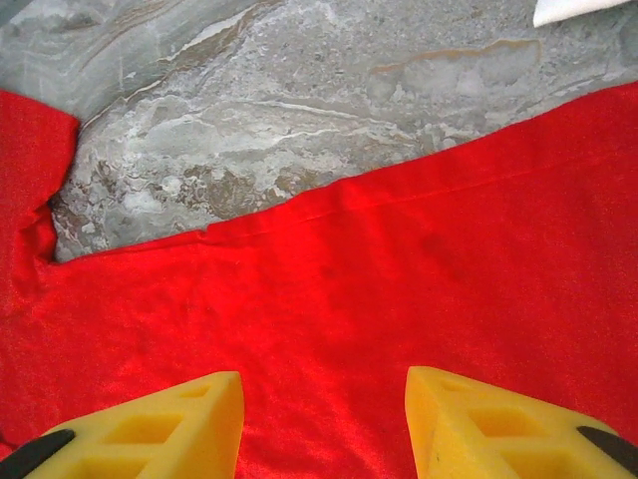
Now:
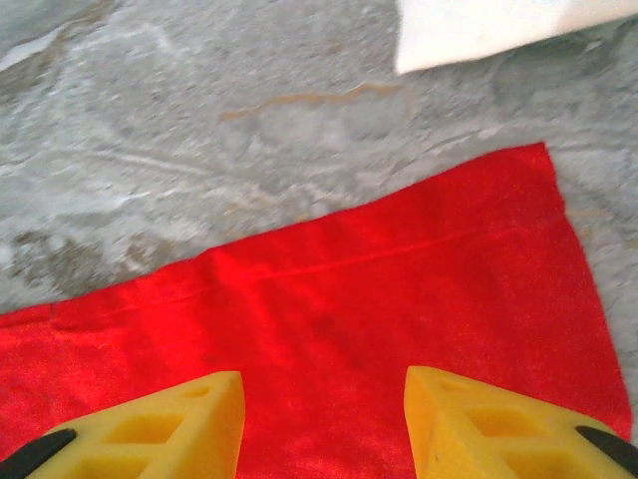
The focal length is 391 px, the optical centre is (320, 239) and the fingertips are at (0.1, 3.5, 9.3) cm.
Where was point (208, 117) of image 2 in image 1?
[361, 71]
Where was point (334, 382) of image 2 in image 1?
[437, 293]
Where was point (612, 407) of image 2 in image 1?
out of view
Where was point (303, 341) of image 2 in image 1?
[412, 258]
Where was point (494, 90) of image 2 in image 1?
[622, 39]
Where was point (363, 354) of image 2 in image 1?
[465, 269]
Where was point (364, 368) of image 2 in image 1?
[465, 281]
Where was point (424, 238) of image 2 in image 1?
[528, 165]
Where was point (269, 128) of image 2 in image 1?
[412, 78]
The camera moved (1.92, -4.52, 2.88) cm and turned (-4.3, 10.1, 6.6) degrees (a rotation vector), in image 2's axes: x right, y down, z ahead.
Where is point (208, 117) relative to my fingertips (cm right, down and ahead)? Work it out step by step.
Same point in image 1: (361, 71)
Lens distortion: small
With the camera's turn undone = (361, 71) rotated by (4.3, -10.1, -6.6) degrees = (270, 35)
Shift in y = 35 - 117 = -82 px
Pixels from centre = 35 - 239 = -204 px
Depth = (focal length × move down - pixels from centre × move ahead) / shift = (391 × (-4.52) - (-204) × 2.88) / (-82) = (-1767.32 - (-587.52)) / (-82) = -1179.8 / (-82) = 14.4 cm
Right of the camera = (x - centre x) × depth / focal length = (208 - 320) × 14.4 / 391 = -4.1 cm
Down from the camera = (y - centre y) × depth / focal length = (117 - 239) × 14.4 / 391 = -4.5 cm
From the fingertips = (right, down, depth) - fingertips = (-4.1, -4.5, 14.4) - (0.1, 3.5, 9.3) = (-4.2, -8.0, 5.1) cm
Between the fingers? no
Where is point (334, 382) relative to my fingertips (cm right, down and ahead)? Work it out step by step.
Same point in image 1: (437, 293)
Lens distortion: small
With the camera's turn undone = (437, 293) rotated by (4.3, -10.1, -6.6) degrees = (368, 253)
Shift in y = 253 - 382 = -129 px
Pixels from centre = 253 - 239 = 14 px
Depth = (focal length × move down - pixels from centre × move ahead) / shift = (391 × (-4.52) - 14 × 2.88) / (-129) = (-1767.32 - 40.32) / (-129) = -1807.64 / (-129) = 14.0 cm
Right of the camera = (x - centre x) × depth / focal length = (334 - 320) × 14.0 / 391 = 0.5 cm
Down from the camera = (y - centre y) × depth / focal length = (382 - 239) × 14.0 / 391 = 5.1 cm
From the fingertips = (right, down, depth) - fingertips = (0.5, 5.1, 14.0) - (0.1, 3.5, 9.3) = (0.4, 1.6, 4.7) cm
Between the fingers? no
